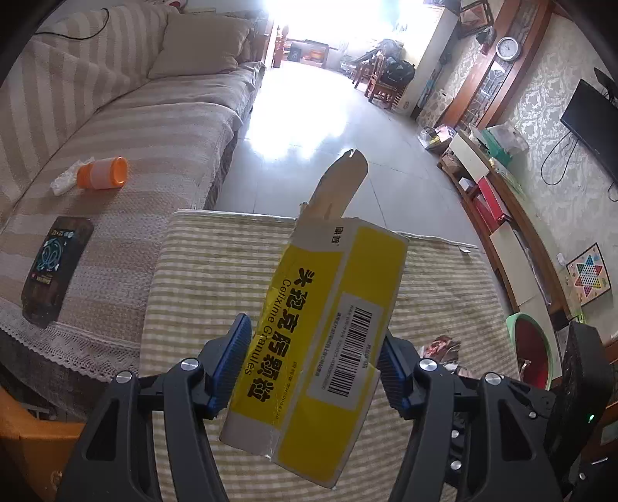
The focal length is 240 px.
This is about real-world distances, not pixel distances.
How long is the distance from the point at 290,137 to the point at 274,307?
1428 mm

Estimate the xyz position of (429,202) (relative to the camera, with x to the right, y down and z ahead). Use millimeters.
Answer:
(741, -354, 1302)

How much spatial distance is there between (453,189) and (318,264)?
6.261 feet

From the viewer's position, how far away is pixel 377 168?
4.429 feet

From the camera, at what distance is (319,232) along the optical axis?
0.368ft

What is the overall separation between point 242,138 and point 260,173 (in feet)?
1.160

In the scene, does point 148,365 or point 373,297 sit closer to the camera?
point 373,297

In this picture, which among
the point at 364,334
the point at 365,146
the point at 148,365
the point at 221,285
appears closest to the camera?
the point at 364,334

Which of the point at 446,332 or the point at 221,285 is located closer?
the point at 221,285

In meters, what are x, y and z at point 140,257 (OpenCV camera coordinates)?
(-0.239, -0.004, 0.274)

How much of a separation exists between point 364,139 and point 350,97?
1.175 meters

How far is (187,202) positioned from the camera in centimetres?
37.4

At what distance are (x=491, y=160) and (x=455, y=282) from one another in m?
1.400

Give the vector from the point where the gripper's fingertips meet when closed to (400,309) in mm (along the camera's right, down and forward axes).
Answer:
(112, 26, 143)

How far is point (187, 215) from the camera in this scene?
26.5cm

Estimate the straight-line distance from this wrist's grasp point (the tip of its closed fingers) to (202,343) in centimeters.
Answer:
12.5

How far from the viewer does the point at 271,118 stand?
140.1 centimetres

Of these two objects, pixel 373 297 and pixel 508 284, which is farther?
pixel 508 284

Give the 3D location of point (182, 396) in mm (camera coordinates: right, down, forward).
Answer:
(-39, 42, 57)

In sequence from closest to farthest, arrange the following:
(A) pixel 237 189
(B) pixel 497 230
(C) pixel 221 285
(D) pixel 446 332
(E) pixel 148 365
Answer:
(E) pixel 148 365 < (C) pixel 221 285 < (D) pixel 446 332 < (A) pixel 237 189 < (B) pixel 497 230

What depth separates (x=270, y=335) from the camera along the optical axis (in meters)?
0.093

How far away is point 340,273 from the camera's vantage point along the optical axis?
0.325 feet

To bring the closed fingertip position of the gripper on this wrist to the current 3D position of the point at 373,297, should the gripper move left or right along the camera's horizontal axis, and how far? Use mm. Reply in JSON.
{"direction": "right", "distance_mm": 27}

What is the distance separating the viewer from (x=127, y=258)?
0.266 m

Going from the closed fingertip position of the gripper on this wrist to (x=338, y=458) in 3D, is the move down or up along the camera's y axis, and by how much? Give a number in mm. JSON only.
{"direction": "down", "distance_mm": 44}

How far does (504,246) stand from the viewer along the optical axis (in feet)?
3.438

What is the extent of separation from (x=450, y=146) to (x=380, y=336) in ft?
6.666
